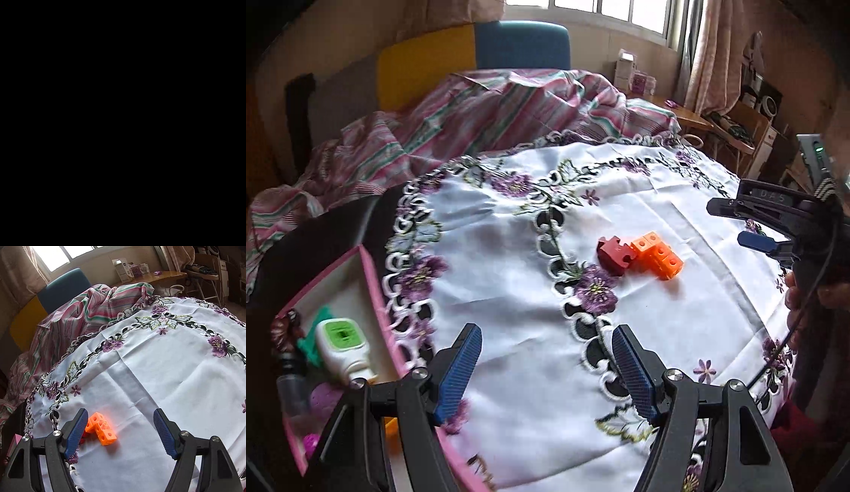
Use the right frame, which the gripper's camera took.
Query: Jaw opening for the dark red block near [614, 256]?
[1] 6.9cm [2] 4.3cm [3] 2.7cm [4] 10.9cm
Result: [2]
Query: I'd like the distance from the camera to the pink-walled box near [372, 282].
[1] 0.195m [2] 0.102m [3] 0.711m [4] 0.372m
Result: [1]
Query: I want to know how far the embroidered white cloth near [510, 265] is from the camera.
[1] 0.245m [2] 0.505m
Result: [1]
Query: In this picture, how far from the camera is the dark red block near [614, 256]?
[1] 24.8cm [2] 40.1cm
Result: [1]
